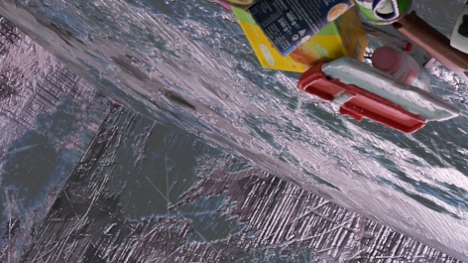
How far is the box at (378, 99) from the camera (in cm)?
131.1
